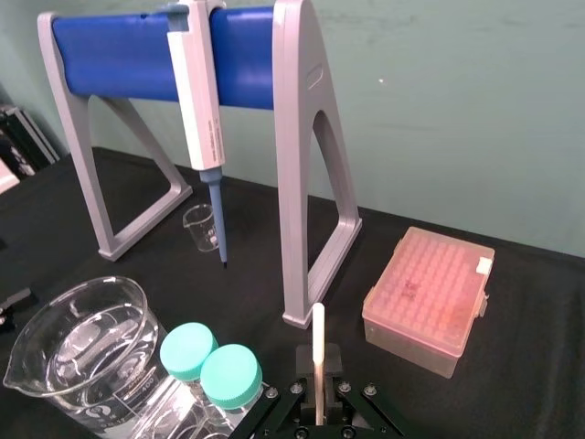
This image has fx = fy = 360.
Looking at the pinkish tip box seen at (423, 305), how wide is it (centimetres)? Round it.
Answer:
8 centimetres wide.
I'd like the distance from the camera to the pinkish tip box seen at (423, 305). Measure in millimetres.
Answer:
It's 304 millimetres away.
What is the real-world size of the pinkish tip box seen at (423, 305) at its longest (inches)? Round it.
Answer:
Looks like 5 inches.
